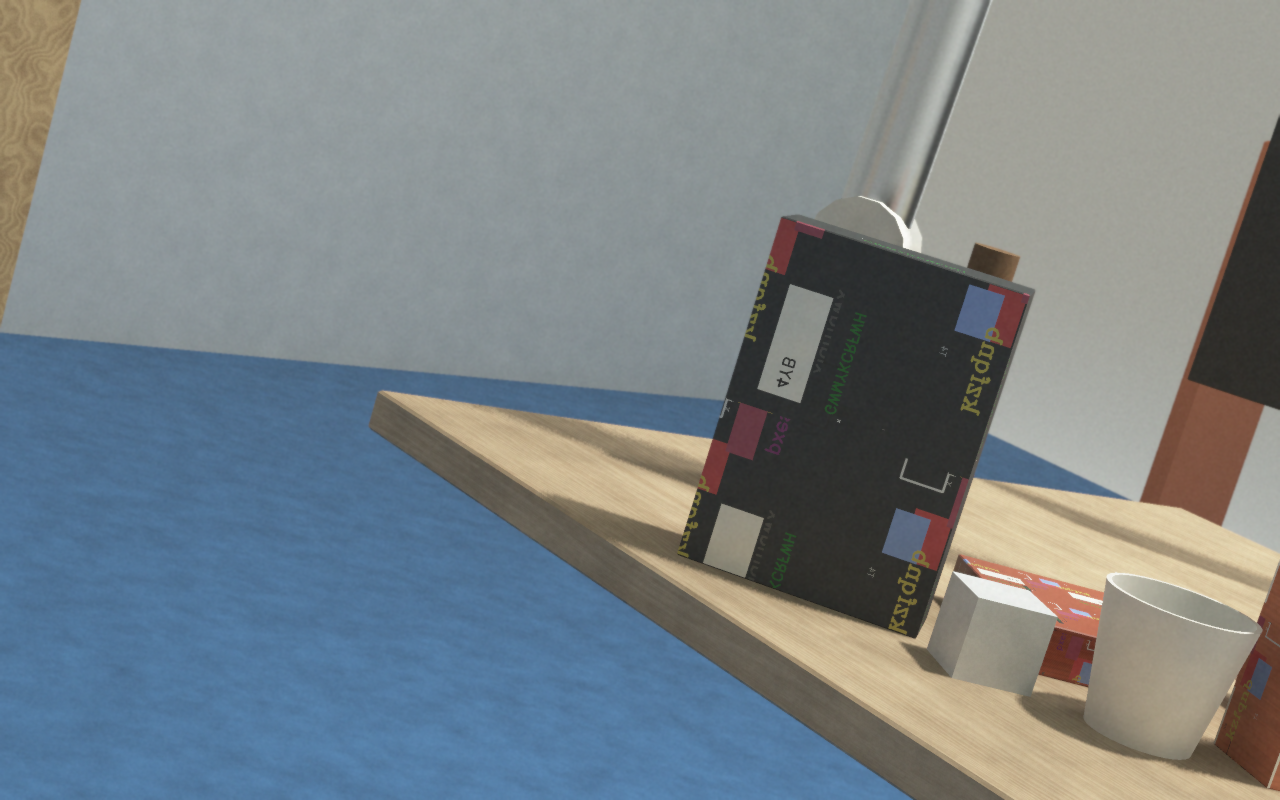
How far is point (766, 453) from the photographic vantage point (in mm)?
1310

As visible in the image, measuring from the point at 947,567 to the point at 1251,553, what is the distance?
56.7 centimetres

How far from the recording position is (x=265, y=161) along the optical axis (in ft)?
16.05

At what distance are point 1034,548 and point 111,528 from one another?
6.912 feet

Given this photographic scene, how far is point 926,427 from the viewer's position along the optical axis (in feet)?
4.22

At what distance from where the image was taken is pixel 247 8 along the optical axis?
4718 mm

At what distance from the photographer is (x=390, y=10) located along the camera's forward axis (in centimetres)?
500.8

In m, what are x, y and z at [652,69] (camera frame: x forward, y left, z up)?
(5.713, -0.033, 0.873)

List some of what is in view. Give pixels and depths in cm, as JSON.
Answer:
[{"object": "block", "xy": [991, 634], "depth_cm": 123.5}, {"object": "cup", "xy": [1163, 664], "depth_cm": 118.7}]

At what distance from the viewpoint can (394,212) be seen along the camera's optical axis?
522.5 cm

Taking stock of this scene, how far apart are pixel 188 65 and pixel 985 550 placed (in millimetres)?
3375

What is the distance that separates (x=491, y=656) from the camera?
338.9 cm

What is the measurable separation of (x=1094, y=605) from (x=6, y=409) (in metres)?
2.96

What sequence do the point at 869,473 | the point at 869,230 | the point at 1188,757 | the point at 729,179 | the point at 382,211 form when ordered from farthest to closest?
the point at 729,179 → the point at 382,211 → the point at 869,230 → the point at 869,473 → the point at 1188,757

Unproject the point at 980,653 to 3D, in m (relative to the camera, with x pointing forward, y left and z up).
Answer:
(1.237, -0.195, -0.145)

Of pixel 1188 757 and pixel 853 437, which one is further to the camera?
pixel 853 437

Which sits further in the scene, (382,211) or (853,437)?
(382,211)

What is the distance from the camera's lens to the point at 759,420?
130.9 centimetres
